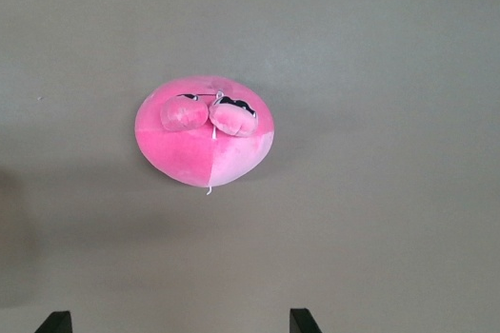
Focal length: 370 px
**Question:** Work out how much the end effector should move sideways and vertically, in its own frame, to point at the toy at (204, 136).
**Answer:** 0.011 meters to the right, then 0.080 meters up.

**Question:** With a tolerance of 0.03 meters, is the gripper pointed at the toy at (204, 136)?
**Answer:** No.

